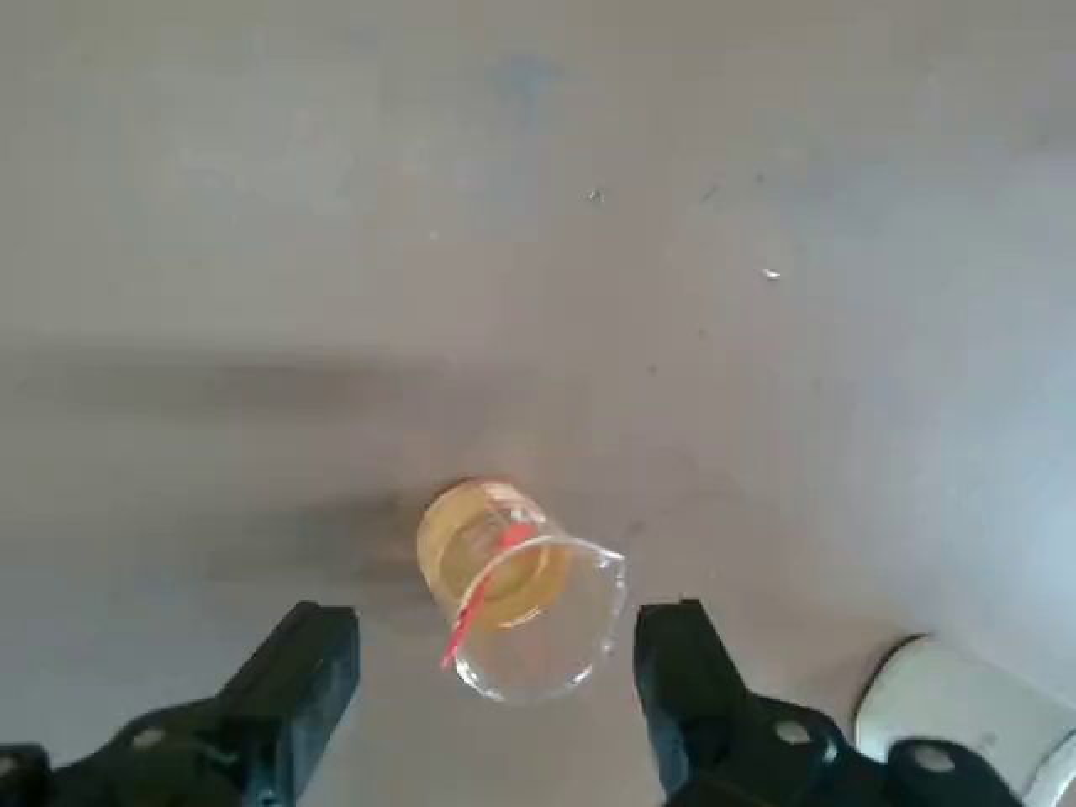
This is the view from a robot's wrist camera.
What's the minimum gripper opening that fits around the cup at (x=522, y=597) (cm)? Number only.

7.6

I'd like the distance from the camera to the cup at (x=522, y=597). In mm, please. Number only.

331

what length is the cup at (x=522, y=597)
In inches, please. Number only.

4.3

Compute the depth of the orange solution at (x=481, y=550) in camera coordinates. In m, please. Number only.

0.285

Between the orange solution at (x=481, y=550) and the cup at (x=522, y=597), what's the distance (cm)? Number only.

5.9

